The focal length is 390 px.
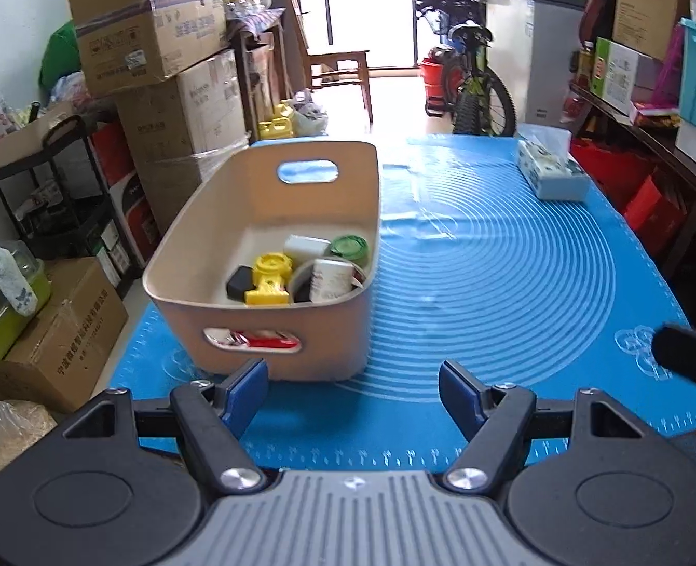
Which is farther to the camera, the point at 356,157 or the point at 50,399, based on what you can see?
the point at 50,399

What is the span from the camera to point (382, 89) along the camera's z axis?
2.643 metres

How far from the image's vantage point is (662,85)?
27.83 inches

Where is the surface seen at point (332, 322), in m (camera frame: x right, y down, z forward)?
(-0.011, 0.029, 0.281)

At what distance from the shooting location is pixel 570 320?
377 millimetres

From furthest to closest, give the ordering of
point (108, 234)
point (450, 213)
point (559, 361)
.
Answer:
point (108, 234)
point (450, 213)
point (559, 361)

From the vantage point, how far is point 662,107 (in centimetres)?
74.9

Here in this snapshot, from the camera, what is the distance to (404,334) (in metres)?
0.389

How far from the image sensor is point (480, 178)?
0.618m

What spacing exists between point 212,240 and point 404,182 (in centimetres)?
33.2

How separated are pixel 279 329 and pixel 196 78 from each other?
0.991 metres

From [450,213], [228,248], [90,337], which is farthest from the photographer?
[90,337]

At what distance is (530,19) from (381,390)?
1597 millimetres

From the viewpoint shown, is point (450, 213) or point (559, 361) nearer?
point (559, 361)

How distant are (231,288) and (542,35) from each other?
5.092 ft

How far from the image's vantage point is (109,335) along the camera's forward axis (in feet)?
3.163

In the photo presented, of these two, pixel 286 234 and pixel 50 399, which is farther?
pixel 50 399

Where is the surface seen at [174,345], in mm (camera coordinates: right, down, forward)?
(-193, 69, 398)

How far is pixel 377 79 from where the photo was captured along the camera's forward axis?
9.474 feet

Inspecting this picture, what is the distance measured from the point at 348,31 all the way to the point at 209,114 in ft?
7.724

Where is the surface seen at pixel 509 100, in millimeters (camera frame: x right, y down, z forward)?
(689, -777, 1430)

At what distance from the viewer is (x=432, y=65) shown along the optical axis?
200.6cm

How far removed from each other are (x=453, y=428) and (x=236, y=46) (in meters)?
1.376
